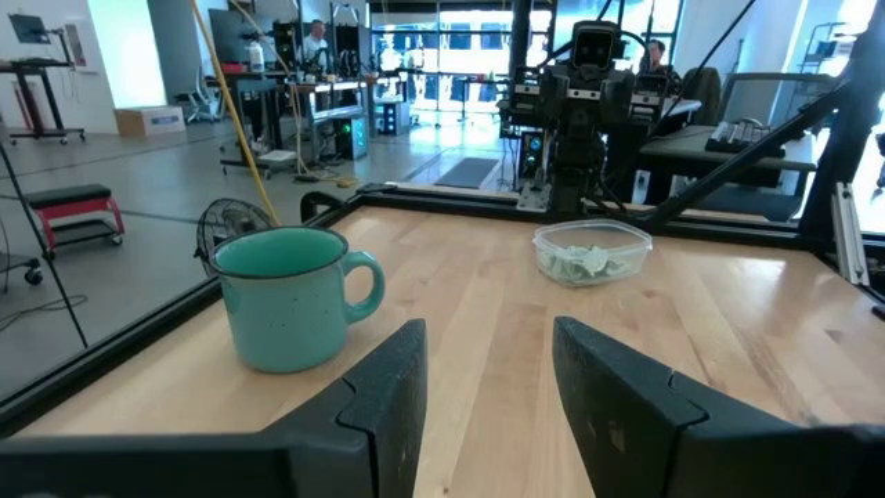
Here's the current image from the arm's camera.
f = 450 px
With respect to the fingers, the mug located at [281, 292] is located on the left.
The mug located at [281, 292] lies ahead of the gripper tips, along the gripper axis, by 0.212 meters.
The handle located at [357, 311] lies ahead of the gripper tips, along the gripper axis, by 0.283 meters.
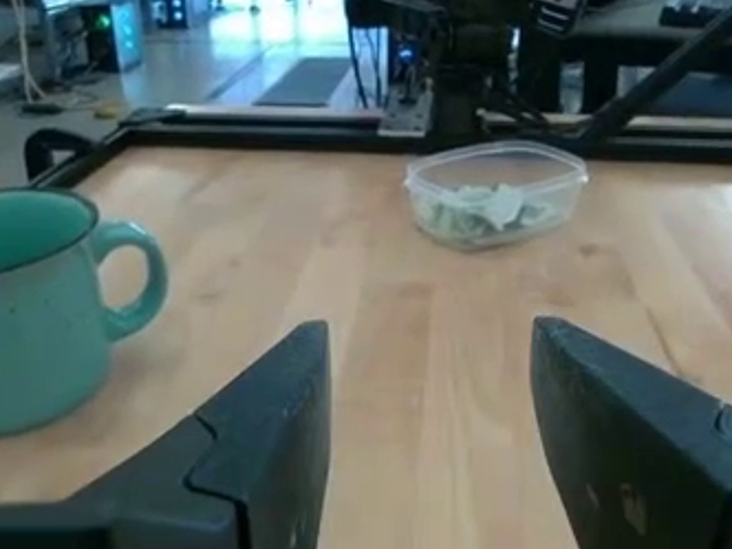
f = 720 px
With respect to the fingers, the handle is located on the left.
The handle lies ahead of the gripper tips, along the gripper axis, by 0.273 meters.
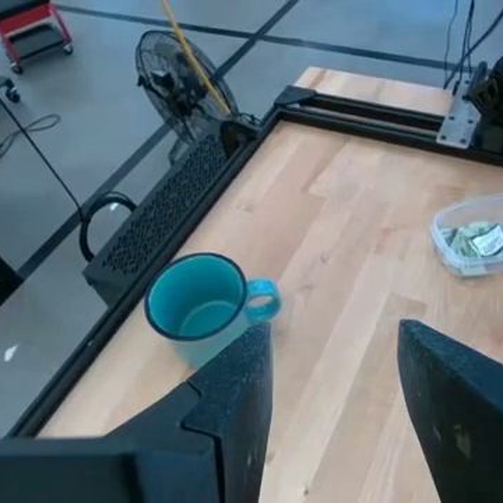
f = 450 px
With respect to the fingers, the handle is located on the left.
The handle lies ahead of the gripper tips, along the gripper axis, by 0.370 meters.
